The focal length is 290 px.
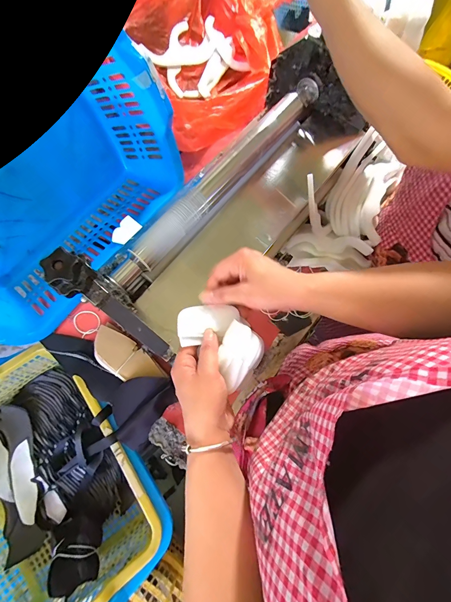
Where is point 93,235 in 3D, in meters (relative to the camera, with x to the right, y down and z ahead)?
(-0.299, -0.148, 0.654)

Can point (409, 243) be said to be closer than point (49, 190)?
Yes

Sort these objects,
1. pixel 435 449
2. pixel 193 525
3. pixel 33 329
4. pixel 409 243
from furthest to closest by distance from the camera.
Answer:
pixel 33 329
pixel 409 243
pixel 193 525
pixel 435 449

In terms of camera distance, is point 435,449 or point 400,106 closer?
point 435,449

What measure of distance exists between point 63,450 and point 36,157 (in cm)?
62.5

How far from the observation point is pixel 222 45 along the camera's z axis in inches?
27.61

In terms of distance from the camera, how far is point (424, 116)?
27.7cm

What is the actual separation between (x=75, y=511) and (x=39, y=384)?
0.292m

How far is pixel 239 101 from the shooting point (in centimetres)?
61.9

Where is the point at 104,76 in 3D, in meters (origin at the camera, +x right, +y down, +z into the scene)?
(-0.226, -0.417, 0.538)

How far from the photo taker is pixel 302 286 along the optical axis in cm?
32.1

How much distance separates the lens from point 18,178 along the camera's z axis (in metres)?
0.567

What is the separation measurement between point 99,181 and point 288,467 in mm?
704

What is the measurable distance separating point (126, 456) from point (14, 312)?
0.368 m

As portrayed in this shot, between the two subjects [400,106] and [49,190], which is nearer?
[400,106]

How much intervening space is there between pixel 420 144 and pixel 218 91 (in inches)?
23.61

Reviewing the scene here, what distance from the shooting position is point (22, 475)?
0.633 metres

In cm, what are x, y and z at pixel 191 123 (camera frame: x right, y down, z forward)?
(-7.3, -38.6, 62.8)

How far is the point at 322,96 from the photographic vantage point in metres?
0.496

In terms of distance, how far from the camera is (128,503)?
66.8 cm

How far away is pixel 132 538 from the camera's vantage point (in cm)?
62.3

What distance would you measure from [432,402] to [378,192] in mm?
506

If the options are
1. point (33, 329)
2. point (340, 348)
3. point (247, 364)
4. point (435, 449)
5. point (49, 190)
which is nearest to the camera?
point (435, 449)
